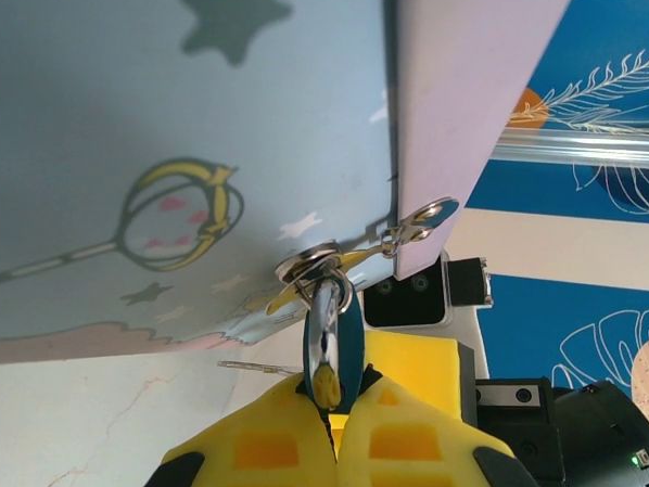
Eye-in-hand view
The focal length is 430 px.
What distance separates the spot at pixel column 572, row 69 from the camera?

57.8 cm

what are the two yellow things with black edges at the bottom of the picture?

they're the fingers of the gripper.

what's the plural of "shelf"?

the plural of "shelf" is "shelves".

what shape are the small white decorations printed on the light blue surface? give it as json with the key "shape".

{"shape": "star"}

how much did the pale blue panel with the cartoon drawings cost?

i can't tell its price from a photo.

